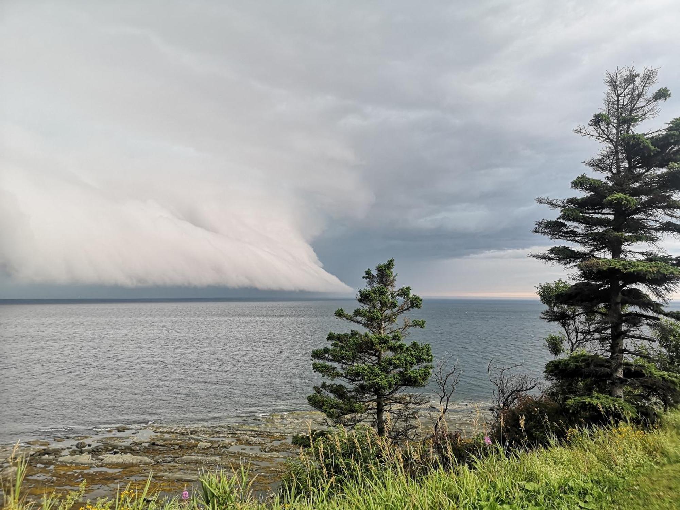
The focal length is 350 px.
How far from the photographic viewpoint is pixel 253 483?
57.3ft

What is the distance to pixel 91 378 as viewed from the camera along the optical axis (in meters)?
43.8

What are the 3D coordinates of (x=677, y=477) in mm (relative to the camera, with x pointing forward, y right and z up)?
(4910, 4771, -3145)

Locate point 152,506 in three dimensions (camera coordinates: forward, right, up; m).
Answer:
(4.69, -2.54, -3.40)

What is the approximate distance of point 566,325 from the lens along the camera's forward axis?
2306 cm

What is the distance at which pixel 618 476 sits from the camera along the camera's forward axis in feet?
17.9

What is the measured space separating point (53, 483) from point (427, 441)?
21716 millimetres

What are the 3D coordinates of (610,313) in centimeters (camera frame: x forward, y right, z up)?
(1323, 1033, -222)

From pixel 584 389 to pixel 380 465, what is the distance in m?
11.6

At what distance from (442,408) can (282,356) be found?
52926 millimetres

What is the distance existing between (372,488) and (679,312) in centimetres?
1320

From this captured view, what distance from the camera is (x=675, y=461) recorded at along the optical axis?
556 cm

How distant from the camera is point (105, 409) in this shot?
1288 inches

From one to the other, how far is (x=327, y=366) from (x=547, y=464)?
1127cm

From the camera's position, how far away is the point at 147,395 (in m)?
37.4

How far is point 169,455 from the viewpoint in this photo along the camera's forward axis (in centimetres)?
2231

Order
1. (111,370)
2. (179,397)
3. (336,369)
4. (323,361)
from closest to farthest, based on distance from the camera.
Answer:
(336,369), (323,361), (179,397), (111,370)

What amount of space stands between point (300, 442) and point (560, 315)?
41.5ft

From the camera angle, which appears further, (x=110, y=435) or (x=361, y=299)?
(x=110, y=435)

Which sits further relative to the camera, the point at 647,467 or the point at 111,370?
the point at 111,370

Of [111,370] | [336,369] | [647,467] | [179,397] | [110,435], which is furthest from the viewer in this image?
[111,370]

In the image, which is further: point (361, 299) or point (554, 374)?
point (361, 299)

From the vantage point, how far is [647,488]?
4785 mm
